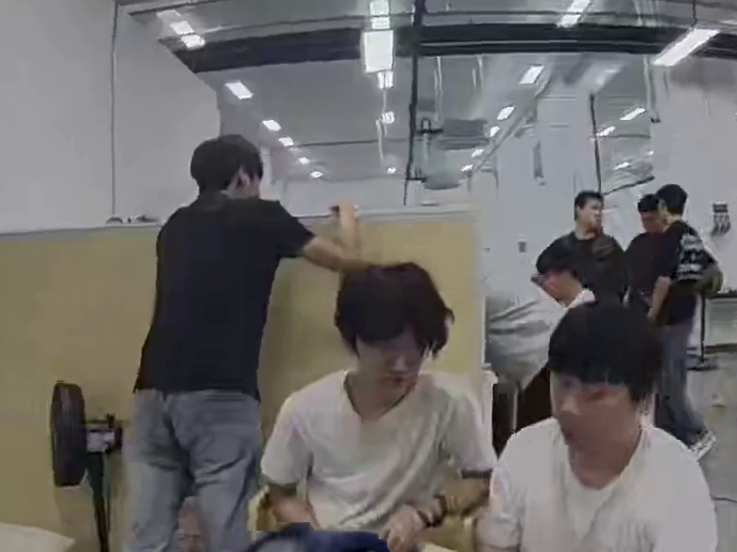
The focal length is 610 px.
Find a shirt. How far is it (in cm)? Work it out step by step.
Position in the image: (220, 248)
Edge pixels: (211, 390), (240, 198)
Span in pixels = √((240 − 211)² + (390 − 198)²) = 194 px
True span ≈ 52.5 cm
Depth = focal length × true span ÷ span in pixels = 610 × 52.5 ÷ 194 = 165.1 cm
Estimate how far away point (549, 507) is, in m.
1.09
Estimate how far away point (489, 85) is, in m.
6.88
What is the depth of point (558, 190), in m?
6.92
